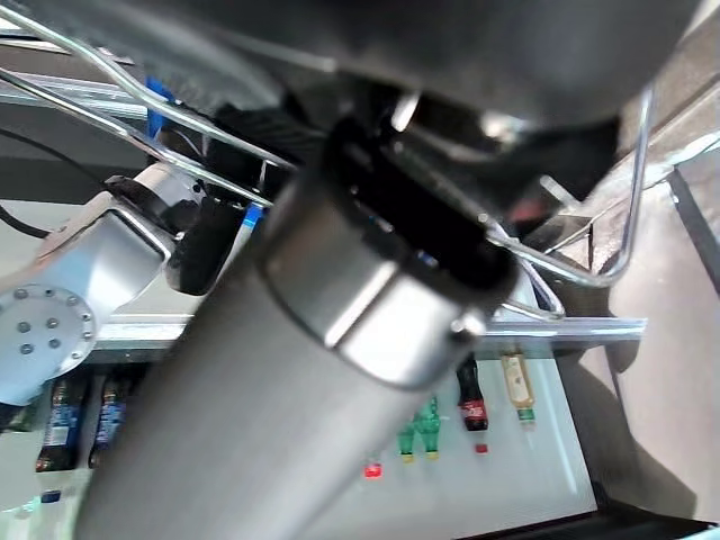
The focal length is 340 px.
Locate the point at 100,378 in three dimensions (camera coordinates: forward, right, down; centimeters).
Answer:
(67.8, -52.8, 19.0)

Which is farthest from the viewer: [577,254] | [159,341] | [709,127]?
[577,254]

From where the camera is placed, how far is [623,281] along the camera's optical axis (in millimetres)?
1005

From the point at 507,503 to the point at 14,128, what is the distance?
1.28 metres

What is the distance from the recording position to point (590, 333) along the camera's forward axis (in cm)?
71.9

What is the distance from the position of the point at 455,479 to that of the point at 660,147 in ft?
3.03

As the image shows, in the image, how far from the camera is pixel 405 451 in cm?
75.6

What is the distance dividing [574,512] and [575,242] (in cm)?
80.8

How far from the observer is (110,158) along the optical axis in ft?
2.30

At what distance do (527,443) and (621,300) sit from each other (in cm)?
53.3

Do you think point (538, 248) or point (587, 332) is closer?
point (587, 332)

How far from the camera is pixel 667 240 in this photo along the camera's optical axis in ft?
2.98

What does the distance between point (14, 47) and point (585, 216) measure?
1.44 metres

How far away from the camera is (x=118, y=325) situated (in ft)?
1.66

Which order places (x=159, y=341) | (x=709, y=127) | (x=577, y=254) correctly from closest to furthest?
(x=159, y=341) → (x=709, y=127) → (x=577, y=254)

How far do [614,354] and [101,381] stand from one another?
1.36 meters

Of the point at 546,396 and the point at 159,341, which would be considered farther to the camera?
the point at 546,396

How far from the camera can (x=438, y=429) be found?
777 mm

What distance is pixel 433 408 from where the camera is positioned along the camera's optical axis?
0.79 meters

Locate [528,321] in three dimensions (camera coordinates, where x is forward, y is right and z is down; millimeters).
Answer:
(684, 337, 74)

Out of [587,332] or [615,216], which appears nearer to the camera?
[587,332]

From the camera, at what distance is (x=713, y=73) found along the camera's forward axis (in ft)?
2.13

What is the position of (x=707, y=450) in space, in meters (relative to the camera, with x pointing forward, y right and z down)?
(0.809, 0.855, 0.413)
